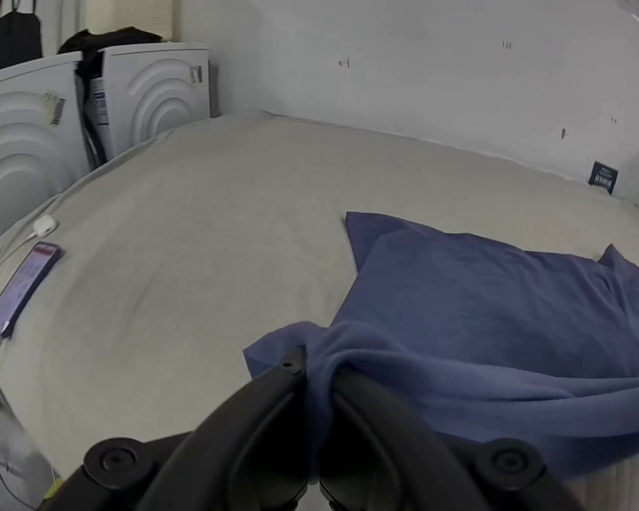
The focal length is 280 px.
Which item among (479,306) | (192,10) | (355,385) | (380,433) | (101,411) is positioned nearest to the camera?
(380,433)

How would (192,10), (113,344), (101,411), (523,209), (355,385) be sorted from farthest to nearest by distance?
(192,10) → (523,209) → (113,344) → (101,411) → (355,385)

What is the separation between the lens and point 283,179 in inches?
20.34

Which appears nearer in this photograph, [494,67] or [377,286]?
[377,286]

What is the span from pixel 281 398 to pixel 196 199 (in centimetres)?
43.3

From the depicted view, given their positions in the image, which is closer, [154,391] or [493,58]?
[154,391]

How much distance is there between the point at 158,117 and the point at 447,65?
3.715 ft

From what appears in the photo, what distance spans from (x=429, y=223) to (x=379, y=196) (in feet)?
0.35

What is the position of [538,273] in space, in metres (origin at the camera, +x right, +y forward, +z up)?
(0.321, 0.327, -0.034)

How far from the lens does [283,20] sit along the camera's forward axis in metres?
0.89

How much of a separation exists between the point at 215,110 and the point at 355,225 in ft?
4.10

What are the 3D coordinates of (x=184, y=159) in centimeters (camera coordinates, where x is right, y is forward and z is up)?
(-32.0, 57.9, 22.1)

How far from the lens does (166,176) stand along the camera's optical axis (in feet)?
1.65

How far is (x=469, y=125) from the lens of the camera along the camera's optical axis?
0.93 metres

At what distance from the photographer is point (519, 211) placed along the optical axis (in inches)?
19.46

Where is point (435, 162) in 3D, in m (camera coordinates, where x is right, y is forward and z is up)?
(0.321, 0.690, 0.249)

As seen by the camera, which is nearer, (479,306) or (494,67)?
(479,306)

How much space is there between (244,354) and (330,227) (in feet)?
0.74

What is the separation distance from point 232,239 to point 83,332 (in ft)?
0.73

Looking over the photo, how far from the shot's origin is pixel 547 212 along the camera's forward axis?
0.51 m

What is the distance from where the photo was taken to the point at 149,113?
77.9 centimetres

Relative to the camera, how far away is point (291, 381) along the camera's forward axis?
0.09 metres

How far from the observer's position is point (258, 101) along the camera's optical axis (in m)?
1.15
